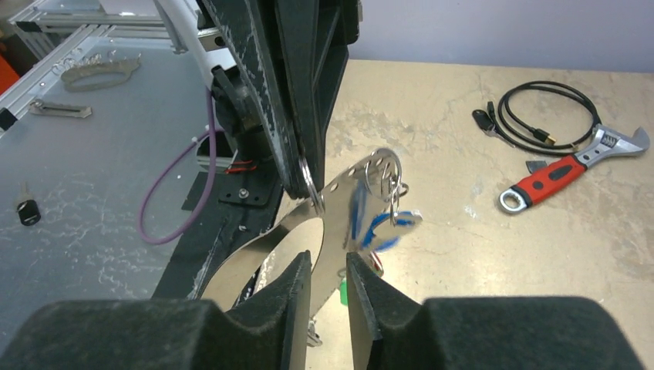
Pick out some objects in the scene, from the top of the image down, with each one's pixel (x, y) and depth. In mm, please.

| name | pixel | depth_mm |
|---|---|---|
| shiny metal bracket | [126, 67] | 654 |
| shiny metal bracket | [38, 106] | 594 |
| black coiled cable | [543, 144] | 481 |
| red adjustable wrench | [550, 179] | 431 |
| small black plastic piece | [28, 211] | 457 |

